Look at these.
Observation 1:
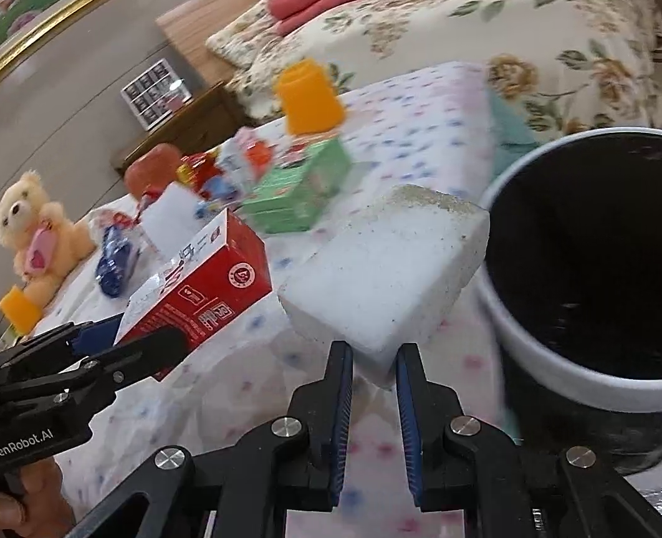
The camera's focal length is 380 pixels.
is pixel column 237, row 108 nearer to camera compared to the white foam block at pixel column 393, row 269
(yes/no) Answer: no
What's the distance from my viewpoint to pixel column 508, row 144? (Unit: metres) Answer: about 0.436 meters
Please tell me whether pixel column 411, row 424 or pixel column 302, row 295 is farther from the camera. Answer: pixel column 302, row 295
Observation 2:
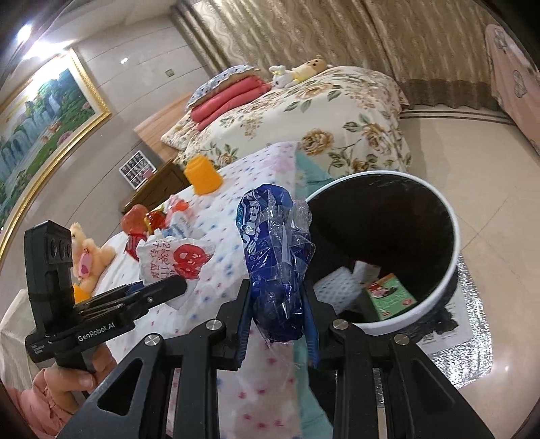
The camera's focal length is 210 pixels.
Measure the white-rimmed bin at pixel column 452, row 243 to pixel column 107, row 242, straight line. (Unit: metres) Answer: about 1.085 meters
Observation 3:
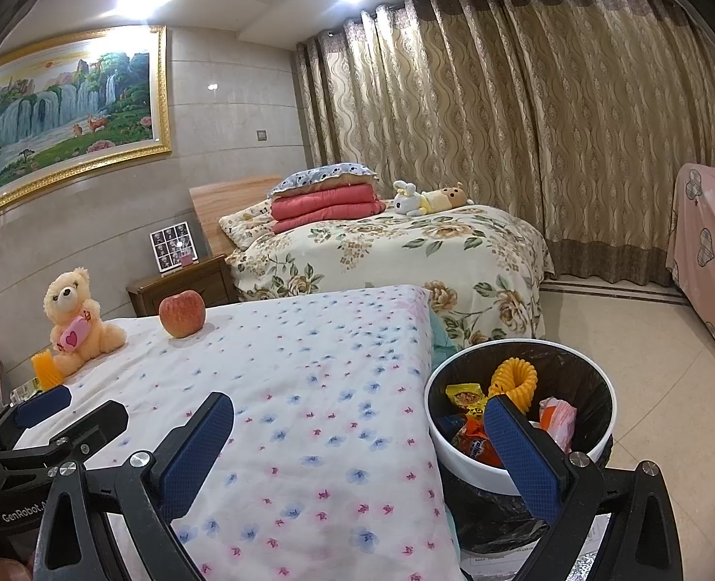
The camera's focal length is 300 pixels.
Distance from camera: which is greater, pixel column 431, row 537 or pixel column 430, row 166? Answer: pixel column 430, row 166
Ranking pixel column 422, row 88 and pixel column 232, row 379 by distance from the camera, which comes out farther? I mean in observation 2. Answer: pixel column 422, row 88
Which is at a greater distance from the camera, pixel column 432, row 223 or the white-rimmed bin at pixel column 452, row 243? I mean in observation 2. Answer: pixel column 432, row 223
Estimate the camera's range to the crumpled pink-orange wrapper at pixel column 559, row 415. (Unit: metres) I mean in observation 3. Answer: about 0.240 meters
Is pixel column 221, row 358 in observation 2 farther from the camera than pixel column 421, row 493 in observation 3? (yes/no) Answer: no
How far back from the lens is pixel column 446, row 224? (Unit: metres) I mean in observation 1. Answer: about 0.134 meters
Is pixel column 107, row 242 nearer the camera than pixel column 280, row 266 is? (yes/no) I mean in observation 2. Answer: no
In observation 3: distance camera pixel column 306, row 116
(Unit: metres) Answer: about 2.338 meters
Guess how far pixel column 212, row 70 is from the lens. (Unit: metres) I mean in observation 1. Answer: about 1.519 meters
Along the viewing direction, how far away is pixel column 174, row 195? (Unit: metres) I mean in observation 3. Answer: about 1.573 meters
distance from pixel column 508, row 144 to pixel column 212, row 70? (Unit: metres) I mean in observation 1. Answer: about 1.520 meters
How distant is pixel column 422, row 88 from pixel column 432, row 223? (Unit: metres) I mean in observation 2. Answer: about 1.787 meters
